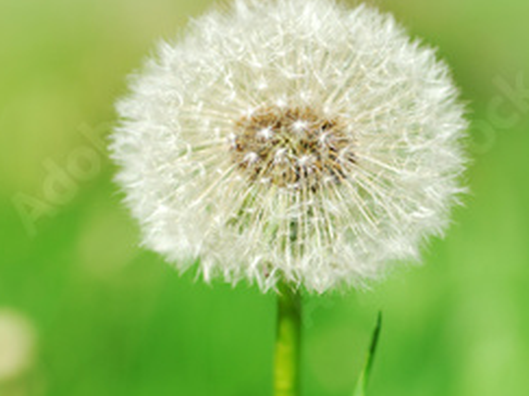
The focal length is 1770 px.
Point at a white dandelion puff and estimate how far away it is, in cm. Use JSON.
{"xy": [290, 142], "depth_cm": 23.1}
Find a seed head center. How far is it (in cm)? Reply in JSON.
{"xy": [292, 146], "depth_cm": 23.0}
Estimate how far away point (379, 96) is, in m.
0.239
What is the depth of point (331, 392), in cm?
41.0
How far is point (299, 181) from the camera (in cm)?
22.7
